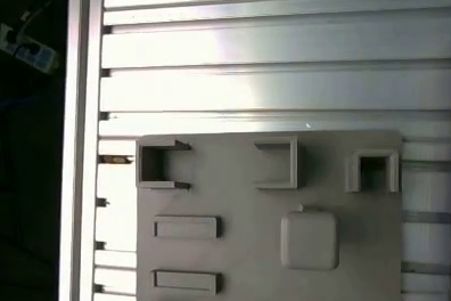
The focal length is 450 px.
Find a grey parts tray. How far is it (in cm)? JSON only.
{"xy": [261, 224], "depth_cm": 37.1}
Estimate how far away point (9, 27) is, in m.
1.302
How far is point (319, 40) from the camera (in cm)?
36.7
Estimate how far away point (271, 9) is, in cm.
37.7
